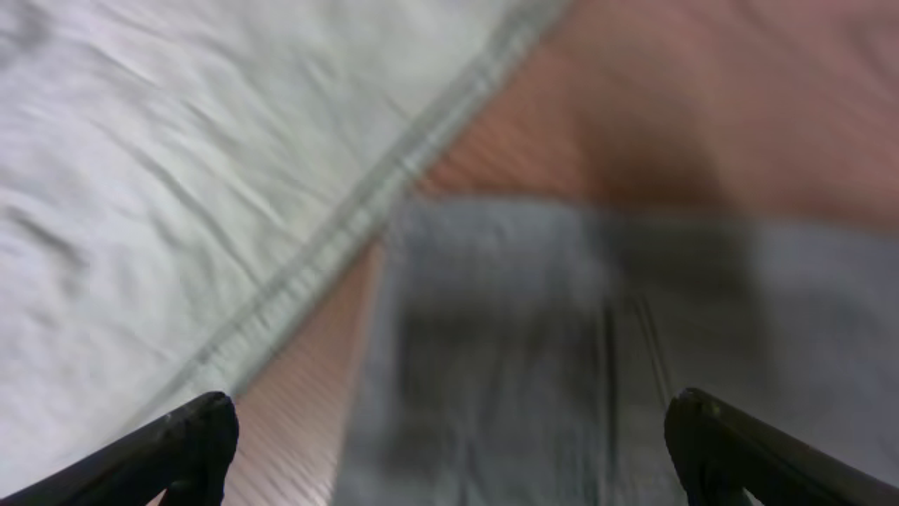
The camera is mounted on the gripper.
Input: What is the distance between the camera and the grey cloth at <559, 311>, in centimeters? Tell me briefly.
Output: Roughly 21.8 centimetres.
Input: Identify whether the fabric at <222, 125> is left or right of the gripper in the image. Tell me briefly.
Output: The fabric at <222, 125>? left.
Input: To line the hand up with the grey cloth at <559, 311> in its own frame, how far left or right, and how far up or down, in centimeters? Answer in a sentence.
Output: Move 5.1 centimetres right and 4.8 centimetres down.
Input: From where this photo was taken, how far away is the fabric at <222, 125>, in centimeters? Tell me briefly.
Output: About 24.3 centimetres from the camera.
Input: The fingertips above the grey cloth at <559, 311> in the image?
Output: No.
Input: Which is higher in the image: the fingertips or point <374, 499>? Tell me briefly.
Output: In the image, the fingertips appear higher than point <374, 499>.
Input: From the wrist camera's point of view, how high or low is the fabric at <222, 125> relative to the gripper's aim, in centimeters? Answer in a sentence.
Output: The fabric at <222, 125> is 2.7 centimetres up.
